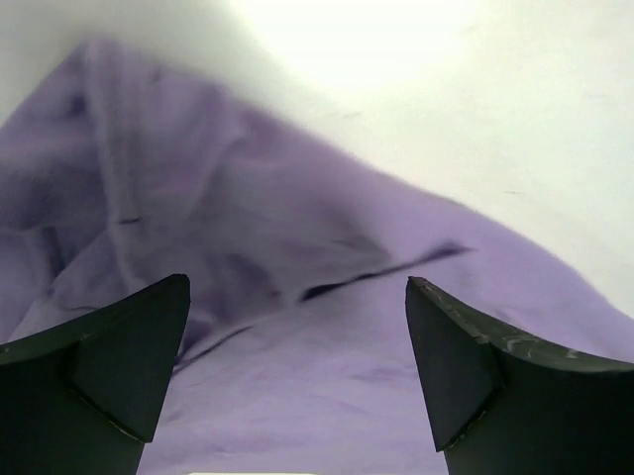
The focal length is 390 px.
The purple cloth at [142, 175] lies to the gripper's left.
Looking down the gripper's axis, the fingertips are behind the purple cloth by 1.1 inches.
